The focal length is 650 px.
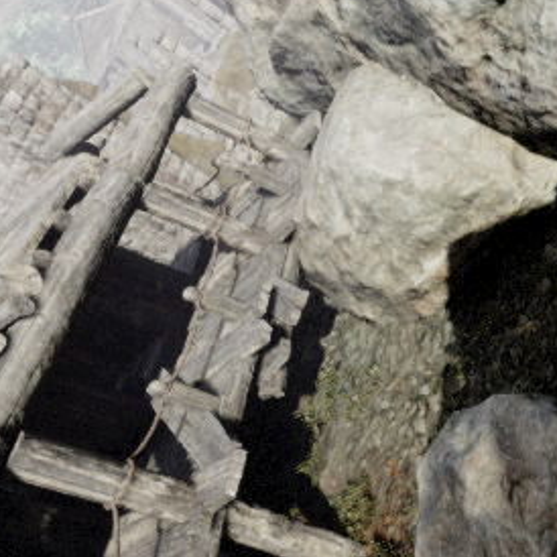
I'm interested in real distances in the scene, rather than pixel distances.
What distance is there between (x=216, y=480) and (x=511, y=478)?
450 cm

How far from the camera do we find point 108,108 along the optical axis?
1144 cm

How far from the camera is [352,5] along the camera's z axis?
859 centimetres

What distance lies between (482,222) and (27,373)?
509 centimetres

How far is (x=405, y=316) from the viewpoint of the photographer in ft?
29.0

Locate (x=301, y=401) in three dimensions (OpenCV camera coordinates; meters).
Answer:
(0.46, 2.03, 10.77)

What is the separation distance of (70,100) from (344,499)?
12410 millimetres

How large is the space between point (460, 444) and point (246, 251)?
7.02 m

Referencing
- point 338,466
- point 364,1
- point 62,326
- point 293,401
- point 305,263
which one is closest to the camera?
point 62,326

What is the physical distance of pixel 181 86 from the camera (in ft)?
36.6

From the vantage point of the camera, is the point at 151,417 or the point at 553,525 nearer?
the point at 553,525

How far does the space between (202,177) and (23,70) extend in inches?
179

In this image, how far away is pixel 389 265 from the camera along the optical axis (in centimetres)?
836

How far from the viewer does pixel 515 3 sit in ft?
20.2

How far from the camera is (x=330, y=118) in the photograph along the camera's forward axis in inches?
355

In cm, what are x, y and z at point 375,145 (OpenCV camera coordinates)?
(122, -161, 791)

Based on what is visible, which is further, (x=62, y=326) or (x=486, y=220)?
(x=62, y=326)

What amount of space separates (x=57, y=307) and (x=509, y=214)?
513cm

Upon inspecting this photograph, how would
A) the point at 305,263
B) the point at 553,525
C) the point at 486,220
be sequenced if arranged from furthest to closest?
1. the point at 305,263
2. the point at 486,220
3. the point at 553,525

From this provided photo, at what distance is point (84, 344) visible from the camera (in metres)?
13.2

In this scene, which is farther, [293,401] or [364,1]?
[293,401]

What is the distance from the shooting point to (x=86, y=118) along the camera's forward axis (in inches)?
460

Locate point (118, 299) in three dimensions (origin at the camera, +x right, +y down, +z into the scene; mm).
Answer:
(-2365, 358, 10959)
